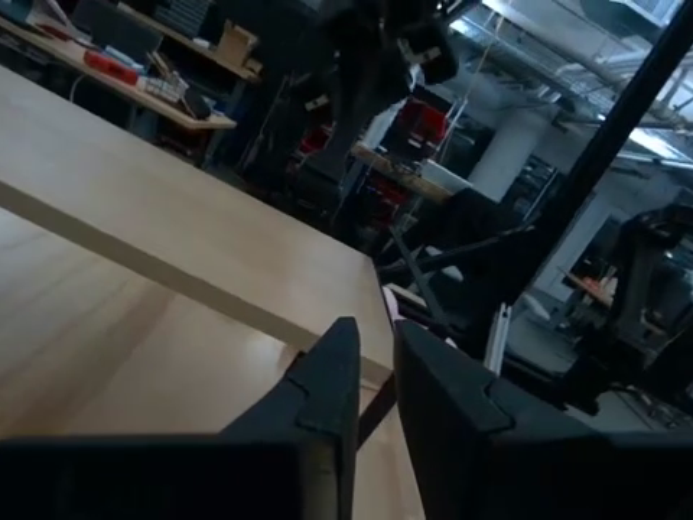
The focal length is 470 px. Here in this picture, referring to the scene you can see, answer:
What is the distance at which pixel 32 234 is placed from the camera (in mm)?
414

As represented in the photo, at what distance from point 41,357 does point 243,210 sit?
170mm

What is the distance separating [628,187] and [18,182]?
504.9 centimetres

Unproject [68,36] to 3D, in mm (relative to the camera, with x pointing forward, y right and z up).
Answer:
(2272, -1382, 1109)

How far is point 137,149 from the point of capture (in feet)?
1.184

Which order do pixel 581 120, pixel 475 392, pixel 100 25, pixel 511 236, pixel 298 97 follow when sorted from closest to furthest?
pixel 475 392
pixel 298 97
pixel 511 236
pixel 100 25
pixel 581 120

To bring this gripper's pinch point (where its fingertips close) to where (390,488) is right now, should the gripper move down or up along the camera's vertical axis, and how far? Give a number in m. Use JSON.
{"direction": "down", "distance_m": 0.165}

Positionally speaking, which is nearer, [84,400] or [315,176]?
[84,400]

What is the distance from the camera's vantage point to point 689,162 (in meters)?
4.255

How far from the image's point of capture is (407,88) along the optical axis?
0.510 m

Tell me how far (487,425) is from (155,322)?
0.386 meters

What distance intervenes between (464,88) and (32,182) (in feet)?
14.746

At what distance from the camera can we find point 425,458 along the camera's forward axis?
81 millimetres

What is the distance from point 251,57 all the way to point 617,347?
188.40 inches

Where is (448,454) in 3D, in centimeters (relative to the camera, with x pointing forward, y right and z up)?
(7.1, 1.5, -3.0)

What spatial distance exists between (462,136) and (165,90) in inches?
108.96

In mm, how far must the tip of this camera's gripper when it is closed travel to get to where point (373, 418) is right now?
151

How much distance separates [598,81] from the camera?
4267 mm

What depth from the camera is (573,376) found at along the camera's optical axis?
91.0cm

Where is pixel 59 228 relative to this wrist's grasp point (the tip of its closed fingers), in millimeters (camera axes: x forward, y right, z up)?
(106, -142, 35)

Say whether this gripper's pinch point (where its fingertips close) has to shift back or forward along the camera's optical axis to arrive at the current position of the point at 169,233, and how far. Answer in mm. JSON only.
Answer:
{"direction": "forward", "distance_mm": 145}

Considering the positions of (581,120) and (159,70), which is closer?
(159,70)

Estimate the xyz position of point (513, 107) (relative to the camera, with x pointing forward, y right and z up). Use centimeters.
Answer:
(428.3, 151.3, 138.6)

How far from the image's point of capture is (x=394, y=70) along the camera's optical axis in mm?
493

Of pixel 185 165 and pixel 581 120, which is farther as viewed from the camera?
pixel 581 120

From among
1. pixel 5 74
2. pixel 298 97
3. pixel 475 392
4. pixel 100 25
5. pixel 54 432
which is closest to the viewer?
pixel 475 392

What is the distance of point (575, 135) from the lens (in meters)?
4.239
